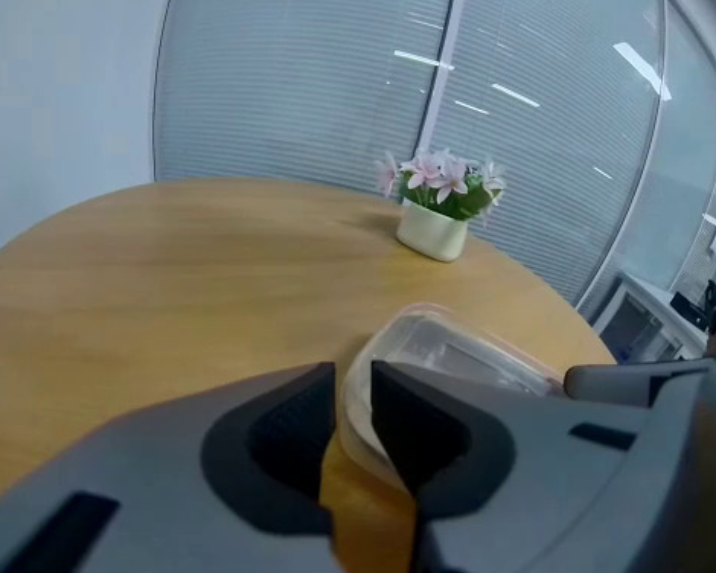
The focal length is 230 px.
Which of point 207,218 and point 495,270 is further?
point 495,270

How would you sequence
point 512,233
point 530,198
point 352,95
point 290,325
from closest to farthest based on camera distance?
point 290,325
point 352,95
point 530,198
point 512,233

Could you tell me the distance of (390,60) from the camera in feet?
1.616

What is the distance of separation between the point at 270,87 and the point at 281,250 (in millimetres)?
657

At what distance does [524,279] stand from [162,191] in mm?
804

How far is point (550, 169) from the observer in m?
0.640

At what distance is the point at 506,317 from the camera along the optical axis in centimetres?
28.7

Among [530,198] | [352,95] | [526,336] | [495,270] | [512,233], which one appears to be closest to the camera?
[526,336]

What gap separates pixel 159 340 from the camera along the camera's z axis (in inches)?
5.80

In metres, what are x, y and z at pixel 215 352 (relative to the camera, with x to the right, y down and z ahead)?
(-0.107, 0.053, 0.157)

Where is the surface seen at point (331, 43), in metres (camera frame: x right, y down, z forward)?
(-0.076, -0.726, 0.464)

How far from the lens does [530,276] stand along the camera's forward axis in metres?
0.437

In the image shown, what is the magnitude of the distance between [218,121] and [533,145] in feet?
3.684

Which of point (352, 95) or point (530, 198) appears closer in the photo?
point (352, 95)

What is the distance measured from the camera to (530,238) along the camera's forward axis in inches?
31.65

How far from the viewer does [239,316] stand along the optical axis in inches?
7.59

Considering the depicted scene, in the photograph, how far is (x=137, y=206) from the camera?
0.312m

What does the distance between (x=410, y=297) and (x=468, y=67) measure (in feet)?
2.496

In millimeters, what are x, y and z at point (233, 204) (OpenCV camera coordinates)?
(-244, -155, 396)

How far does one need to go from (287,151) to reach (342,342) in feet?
2.377

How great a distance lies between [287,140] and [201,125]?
346 millimetres

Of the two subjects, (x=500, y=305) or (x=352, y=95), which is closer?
(x=500, y=305)

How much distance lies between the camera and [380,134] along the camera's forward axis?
63.5cm
